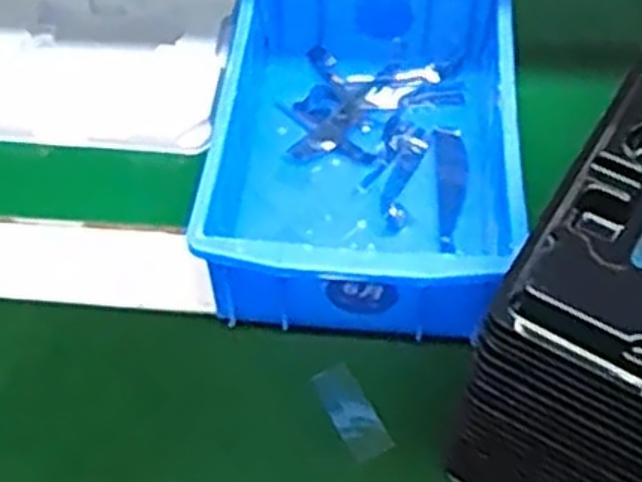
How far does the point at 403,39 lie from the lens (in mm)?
515

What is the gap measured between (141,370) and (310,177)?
127 millimetres

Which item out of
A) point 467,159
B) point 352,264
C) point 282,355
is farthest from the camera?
point 467,159

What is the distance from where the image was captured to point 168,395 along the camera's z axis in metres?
0.408

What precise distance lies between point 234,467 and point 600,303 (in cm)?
17.3

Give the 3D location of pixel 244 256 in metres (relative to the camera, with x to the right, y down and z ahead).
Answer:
(-0.030, 0.006, 0.373)

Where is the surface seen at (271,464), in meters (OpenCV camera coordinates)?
(-0.020, 0.089, 0.393)

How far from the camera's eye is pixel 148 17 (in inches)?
21.59

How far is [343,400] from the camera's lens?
0.410m

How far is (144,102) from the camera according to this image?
1.651ft

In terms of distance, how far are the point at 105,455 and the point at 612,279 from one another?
0.215 meters

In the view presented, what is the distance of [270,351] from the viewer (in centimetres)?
41.9

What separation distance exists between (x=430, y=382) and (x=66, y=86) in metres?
0.251

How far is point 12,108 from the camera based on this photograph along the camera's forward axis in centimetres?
49.8

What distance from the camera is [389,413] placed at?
409mm

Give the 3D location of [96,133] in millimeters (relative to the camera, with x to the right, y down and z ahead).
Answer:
(-117, -56, 493)

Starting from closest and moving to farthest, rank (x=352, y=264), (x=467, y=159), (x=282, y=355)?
(x=352, y=264), (x=282, y=355), (x=467, y=159)

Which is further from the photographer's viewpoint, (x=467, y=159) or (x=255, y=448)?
(x=467, y=159)

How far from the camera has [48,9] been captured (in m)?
0.554

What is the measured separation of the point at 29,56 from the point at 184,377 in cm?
22.6

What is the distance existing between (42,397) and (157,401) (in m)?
0.051

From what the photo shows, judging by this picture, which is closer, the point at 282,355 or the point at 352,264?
the point at 352,264
